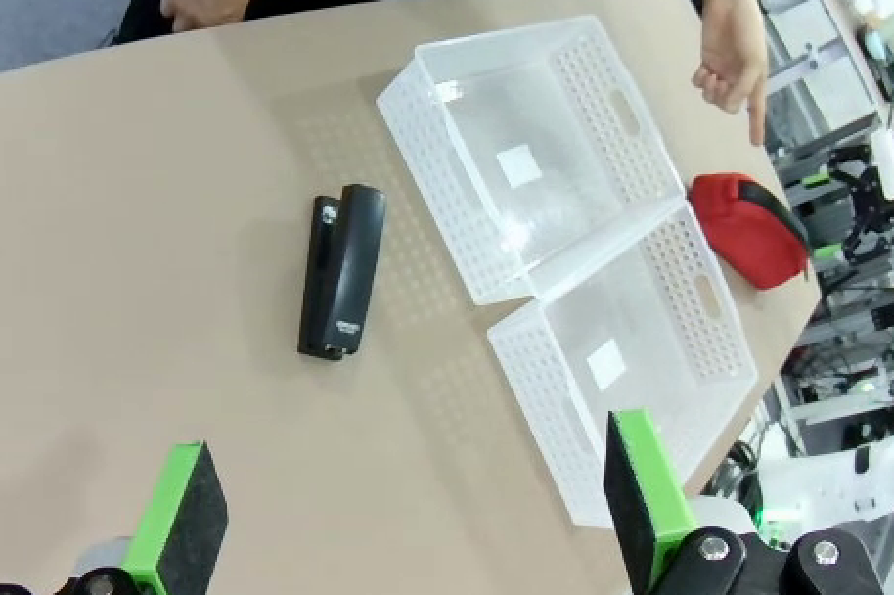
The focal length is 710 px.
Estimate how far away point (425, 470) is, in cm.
50.2
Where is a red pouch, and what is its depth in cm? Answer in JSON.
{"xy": [752, 228], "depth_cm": 77.9}
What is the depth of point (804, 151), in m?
2.620
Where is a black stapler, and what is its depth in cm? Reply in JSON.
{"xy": [347, 228], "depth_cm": 47.0}
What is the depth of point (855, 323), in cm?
226.9
